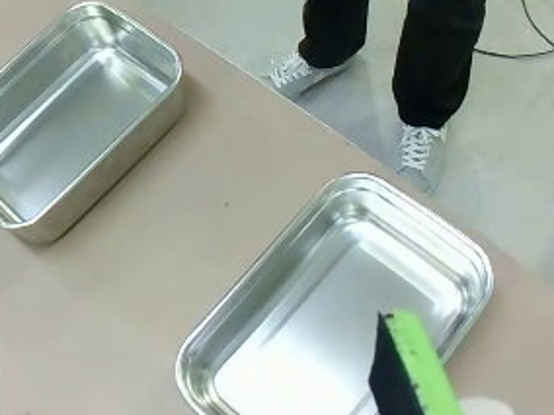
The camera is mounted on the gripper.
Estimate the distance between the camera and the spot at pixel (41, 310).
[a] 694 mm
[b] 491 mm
[b]

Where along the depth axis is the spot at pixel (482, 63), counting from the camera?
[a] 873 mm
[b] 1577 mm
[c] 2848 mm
[b]

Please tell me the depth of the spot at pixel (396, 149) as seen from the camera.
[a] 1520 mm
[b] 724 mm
[a]

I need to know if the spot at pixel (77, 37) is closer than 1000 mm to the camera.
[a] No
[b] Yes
[b]

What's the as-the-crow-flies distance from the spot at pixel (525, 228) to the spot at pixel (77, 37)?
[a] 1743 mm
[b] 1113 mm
[b]

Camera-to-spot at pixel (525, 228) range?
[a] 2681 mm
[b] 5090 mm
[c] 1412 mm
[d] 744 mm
[c]

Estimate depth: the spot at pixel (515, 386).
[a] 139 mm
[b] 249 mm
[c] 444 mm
[c]

